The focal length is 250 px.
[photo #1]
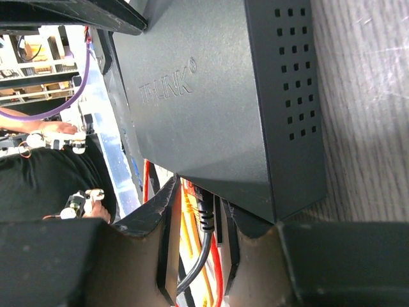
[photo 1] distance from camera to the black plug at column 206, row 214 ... 14.2 cm
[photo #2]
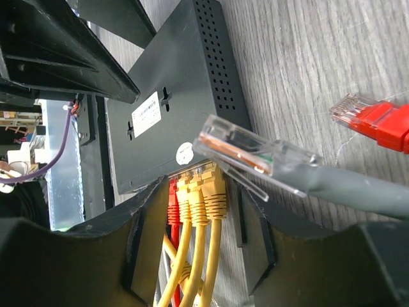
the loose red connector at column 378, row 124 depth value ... 8.4 cm
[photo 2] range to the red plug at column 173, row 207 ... 17.2 cm
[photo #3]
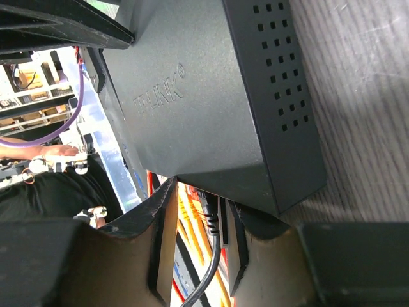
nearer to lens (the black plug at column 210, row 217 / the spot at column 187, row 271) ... the black plug at column 210, row 217
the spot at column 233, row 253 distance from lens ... 8.9 cm
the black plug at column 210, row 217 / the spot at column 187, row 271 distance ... 23.2 cm
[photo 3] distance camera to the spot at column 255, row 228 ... 7.5 cm
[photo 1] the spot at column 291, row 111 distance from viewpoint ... 7.4 cm
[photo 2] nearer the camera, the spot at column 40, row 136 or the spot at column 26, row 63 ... the spot at column 26, row 63
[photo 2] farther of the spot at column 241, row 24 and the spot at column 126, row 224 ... the spot at column 241, row 24
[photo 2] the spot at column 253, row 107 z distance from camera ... 14.3 cm
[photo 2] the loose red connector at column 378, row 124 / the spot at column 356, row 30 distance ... 4.3 cm
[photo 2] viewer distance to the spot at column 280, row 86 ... 12.8 cm
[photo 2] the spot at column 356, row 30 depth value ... 10.0 cm
